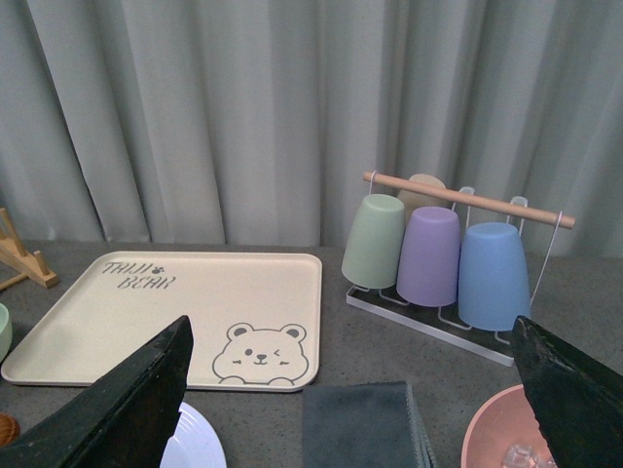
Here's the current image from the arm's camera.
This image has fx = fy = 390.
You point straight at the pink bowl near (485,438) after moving 13 cm right and 23 cm down.
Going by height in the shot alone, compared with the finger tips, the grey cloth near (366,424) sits lower.
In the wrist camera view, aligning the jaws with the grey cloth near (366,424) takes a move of 5 cm right and 29 cm down.
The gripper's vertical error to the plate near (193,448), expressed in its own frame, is 27 cm down.
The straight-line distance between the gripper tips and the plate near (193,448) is 32 cm.
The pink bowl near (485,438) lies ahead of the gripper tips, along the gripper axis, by 12 cm.
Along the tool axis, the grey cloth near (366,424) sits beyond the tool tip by 17 cm.
